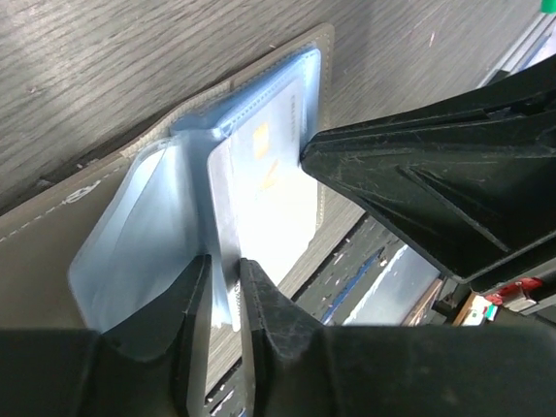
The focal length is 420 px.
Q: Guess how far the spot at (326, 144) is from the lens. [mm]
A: 163mm
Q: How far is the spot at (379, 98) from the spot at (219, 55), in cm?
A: 13.1cm
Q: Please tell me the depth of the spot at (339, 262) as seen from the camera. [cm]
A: 29.7cm
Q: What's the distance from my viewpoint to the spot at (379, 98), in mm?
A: 232mm
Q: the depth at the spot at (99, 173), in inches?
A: 4.0in
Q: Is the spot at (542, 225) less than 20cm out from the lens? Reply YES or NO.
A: YES
